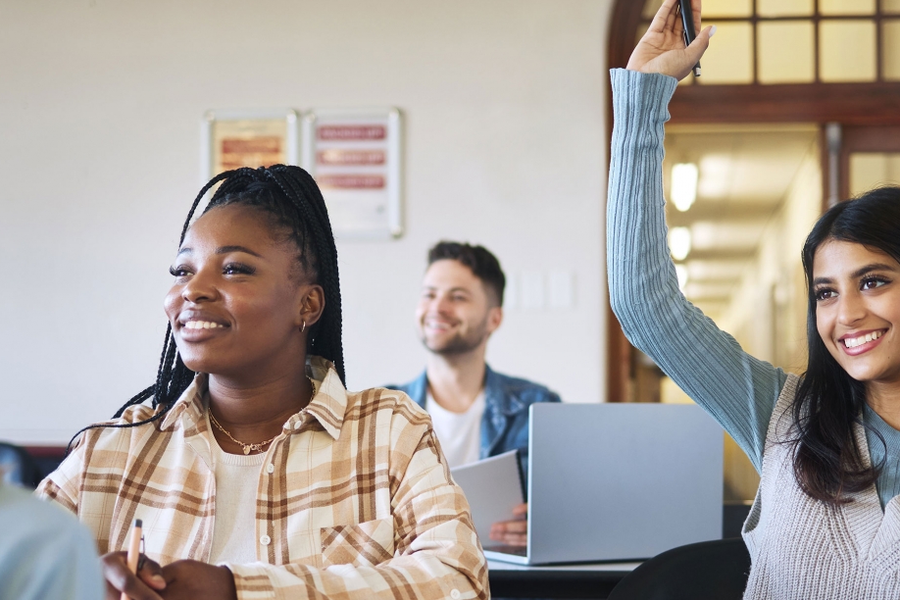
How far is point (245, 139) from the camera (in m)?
4.31
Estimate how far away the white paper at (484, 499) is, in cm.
232.2
